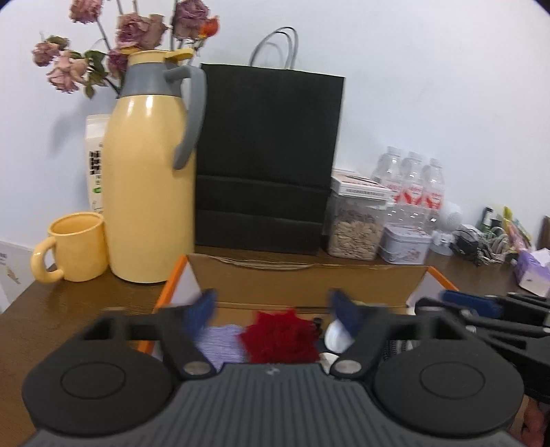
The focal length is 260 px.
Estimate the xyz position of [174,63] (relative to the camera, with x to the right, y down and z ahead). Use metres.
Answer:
(-0.128, -0.214, 0.262)

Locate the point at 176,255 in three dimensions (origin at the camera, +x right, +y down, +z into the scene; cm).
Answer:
(-13.6, 3.7, 34.3)

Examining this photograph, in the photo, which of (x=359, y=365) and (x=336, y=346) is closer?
(x=359, y=365)

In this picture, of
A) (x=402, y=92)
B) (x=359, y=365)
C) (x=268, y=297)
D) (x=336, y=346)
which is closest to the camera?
(x=359, y=365)

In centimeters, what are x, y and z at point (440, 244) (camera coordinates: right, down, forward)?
(44.4, 4.1, 57.9)

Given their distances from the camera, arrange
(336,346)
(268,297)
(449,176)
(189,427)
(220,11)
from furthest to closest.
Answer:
(449,176) → (220,11) → (268,297) → (336,346) → (189,427)

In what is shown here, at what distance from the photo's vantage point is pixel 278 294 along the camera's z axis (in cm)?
31.0

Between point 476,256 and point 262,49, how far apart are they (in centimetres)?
74.1

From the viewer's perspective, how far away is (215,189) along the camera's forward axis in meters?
0.442

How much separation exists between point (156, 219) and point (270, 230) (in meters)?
0.217

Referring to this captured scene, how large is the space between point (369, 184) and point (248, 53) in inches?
14.48

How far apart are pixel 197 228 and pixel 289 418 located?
1.463 ft

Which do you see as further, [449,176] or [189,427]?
[449,176]

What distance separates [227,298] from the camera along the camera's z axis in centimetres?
30.6

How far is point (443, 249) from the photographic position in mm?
573

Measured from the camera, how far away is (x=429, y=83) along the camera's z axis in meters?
0.474

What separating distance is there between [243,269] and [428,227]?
1.645ft

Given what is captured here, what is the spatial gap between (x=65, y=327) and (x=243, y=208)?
1.133 feet

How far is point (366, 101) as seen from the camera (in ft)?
1.630

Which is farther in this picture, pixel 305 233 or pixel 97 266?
pixel 305 233

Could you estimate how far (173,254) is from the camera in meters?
0.338

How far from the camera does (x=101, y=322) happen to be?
3.02 inches

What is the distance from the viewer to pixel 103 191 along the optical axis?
0.956 feet
